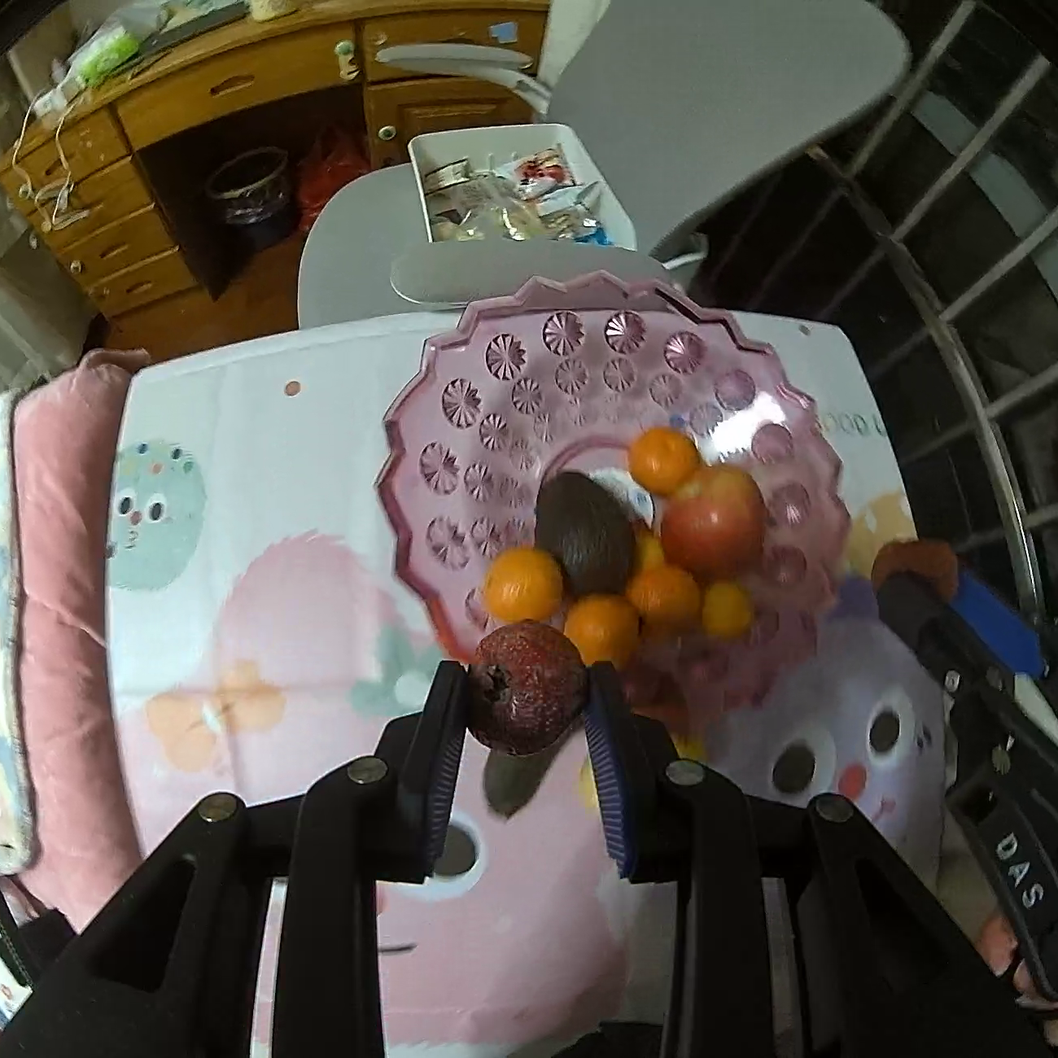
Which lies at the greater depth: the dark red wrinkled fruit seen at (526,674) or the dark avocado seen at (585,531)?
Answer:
the dark avocado
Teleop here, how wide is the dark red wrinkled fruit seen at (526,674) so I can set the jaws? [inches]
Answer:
1.0 inches
